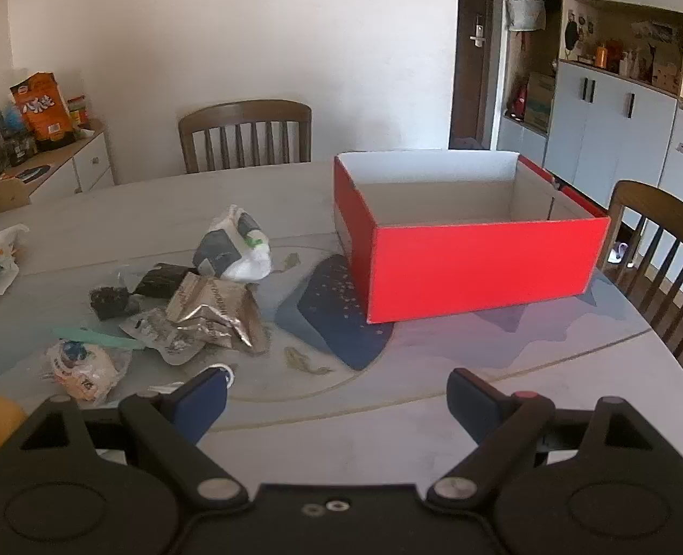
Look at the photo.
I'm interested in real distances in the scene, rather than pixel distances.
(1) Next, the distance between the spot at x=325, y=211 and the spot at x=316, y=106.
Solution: 876 mm
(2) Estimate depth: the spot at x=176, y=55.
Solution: 1104 mm
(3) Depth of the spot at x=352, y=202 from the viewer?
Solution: 422 mm
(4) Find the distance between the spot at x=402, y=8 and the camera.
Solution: 1158 mm
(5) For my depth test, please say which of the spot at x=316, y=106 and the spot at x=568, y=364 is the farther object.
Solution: The spot at x=316, y=106
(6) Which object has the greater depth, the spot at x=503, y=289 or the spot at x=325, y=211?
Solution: The spot at x=325, y=211
